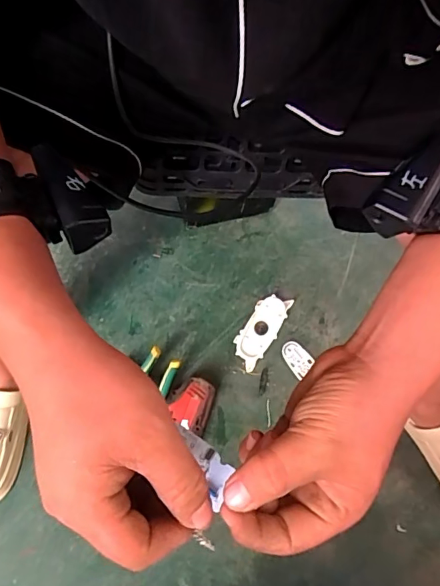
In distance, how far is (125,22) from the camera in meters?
0.303

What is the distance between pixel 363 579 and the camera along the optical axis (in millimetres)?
708

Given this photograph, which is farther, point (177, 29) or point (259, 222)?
point (259, 222)

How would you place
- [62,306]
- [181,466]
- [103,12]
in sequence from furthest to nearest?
[103,12]
[62,306]
[181,466]

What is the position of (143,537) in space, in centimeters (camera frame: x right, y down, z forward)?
(-3.8, 12.2, 23.0)

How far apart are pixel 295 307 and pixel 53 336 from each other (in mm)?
667

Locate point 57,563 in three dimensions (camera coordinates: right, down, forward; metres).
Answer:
(-0.249, 0.415, 0.698)

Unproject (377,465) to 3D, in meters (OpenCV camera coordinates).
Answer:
(0.084, 0.093, 0.251)

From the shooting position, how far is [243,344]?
0.824m

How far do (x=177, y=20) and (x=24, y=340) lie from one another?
0.709 ft

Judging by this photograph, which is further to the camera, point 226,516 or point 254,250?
point 254,250

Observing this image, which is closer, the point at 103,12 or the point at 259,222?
the point at 103,12

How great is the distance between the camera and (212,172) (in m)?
0.662

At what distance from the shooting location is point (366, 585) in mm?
704

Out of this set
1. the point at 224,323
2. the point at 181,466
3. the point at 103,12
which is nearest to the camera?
the point at 181,466

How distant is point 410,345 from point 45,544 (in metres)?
0.682

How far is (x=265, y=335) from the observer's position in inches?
33.07

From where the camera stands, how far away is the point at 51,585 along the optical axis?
0.684 metres

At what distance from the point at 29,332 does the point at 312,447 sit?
0.514 feet

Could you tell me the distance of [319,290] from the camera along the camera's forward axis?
88.4 cm

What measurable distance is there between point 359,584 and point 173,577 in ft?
0.926

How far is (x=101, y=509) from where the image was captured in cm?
21.9

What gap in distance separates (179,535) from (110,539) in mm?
38
